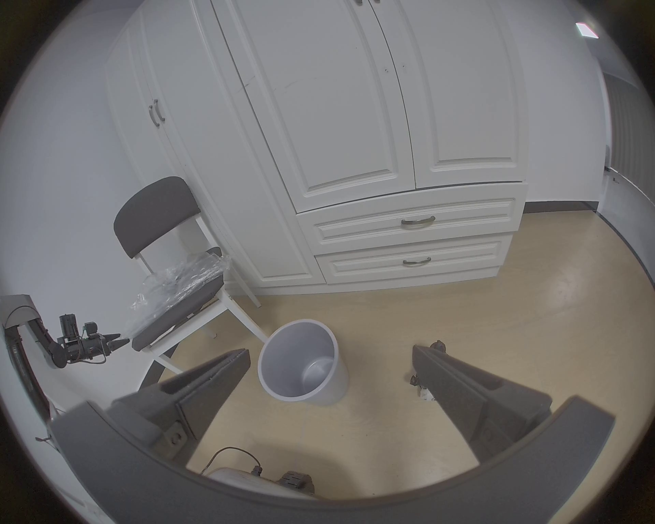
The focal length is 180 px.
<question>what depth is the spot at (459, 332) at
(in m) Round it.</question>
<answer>0.52</answer>
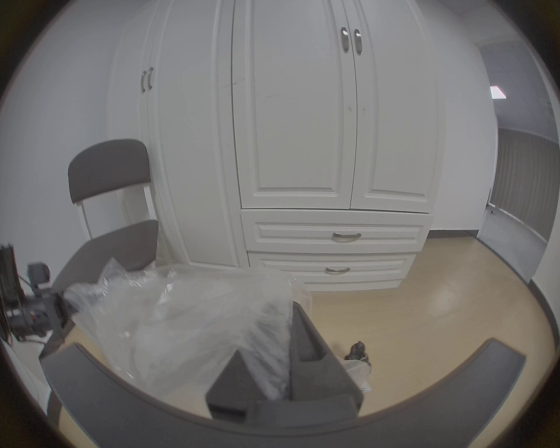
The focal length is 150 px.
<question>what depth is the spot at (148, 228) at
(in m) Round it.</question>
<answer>0.44</answer>
